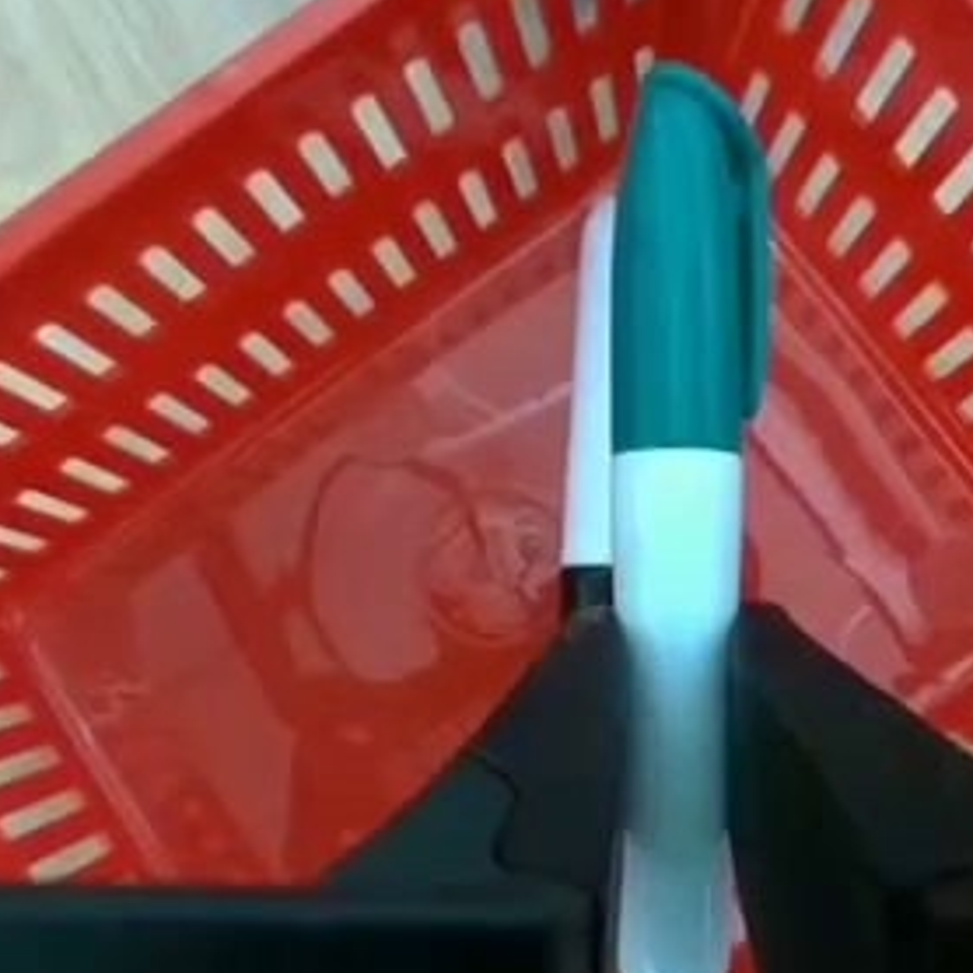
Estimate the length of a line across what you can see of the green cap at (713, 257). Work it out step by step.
True size ≈ 1.4 cm
Edges: (614, 257), (768, 257)
Size in pixels = 768 - 614 = 154 px
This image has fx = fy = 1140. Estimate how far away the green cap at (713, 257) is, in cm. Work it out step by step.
Distance from the camera = focal length × true size / size in pixels = 1140 × 1.4 / 154 = 10.4 cm
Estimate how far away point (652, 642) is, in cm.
9.7
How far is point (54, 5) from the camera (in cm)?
17.7
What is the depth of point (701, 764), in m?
0.097
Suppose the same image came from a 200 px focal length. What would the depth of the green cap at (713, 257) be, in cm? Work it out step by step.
Distance from the camera = focal length × true size / size in pixels = 200 × 1.4 / 154 = 1.8 cm
